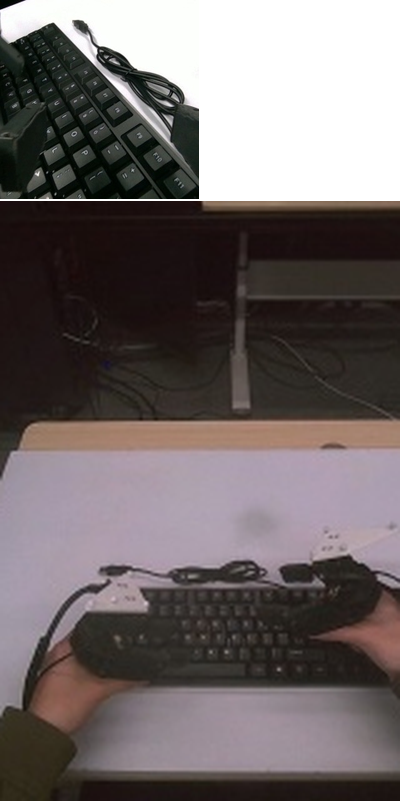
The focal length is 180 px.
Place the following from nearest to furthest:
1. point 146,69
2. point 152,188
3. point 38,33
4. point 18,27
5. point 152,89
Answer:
1. point 152,188
2. point 152,89
3. point 146,69
4. point 38,33
5. point 18,27

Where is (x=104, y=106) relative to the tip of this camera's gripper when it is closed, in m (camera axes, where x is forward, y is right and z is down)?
(0.042, 0.001, -0.003)

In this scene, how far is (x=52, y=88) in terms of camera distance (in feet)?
0.582

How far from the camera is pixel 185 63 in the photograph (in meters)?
0.199

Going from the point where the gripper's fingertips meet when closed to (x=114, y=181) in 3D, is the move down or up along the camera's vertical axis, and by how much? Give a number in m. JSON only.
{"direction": "down", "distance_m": 0.046}

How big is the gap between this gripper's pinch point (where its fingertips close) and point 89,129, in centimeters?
3.8

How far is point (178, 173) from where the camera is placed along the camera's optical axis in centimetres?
11.1

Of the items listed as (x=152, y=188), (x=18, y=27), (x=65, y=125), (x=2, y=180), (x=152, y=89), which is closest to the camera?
(x=2, y=180)

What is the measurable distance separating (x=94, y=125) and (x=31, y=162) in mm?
76

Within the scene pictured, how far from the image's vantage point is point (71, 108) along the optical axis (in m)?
0.159

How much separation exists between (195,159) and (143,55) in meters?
0.160

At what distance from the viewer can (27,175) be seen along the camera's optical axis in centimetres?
7.0

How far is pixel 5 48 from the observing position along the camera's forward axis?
0.565 feet

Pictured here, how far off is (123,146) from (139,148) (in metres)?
0.012

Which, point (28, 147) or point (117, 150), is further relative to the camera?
point (117, 150)

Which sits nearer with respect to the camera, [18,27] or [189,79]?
[189,79]

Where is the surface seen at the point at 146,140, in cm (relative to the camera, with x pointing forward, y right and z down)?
(12.7, 3.3, 2.9)

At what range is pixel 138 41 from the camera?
0.773 ft

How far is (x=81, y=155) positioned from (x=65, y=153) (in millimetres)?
14

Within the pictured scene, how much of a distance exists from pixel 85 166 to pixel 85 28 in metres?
0.202

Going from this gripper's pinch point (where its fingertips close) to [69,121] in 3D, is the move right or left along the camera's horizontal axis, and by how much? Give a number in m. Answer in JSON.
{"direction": "left", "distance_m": 0.028}

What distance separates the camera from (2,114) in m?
0.171

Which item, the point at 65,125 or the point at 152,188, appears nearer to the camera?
the point at 152,188

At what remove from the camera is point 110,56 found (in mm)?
217

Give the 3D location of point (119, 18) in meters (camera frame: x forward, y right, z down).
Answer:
(0.279, 0.031, -0.124)

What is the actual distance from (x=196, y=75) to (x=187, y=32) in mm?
76

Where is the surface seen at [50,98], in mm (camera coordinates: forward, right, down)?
(170, -47, -1)
